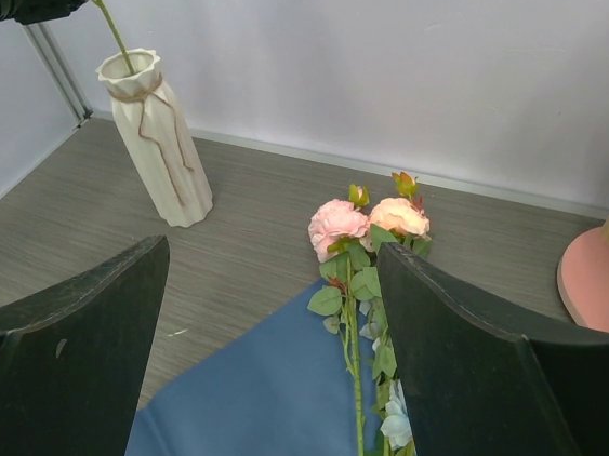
<question>Trimming the picture from its right side, which would disappear sooner: the vase at pixel [148, 116] or the pink rose at pixel [335, 220]?</question>
<answer>The pink rose</answer>
<question>Which of the gripper's sides, right or left, faces the pink rose at pixel [335, 220] from the wrist camera's view?</question>
<answer>Right</answer>
<question>Cutting away the image from the bottom up, is the pink rose at pixel [335, 220] gone before the vase at pixel [148, 116]?</question>
<answer>Yes</answer>
<question>Which way, left or right, should you tell someone standing behind the camera and facing the same way to turn so the vase at pixel [148, 116] is straight ahead?</question>
<answer>Left</answer>
<question>Turn the image a quarter turn anticlockwise: which of the vase at pixel [148, 116] or the pink rose at pixel [335, 220] is then nearer the right-hand edge?</question>
<answer>The pink rose</answer>
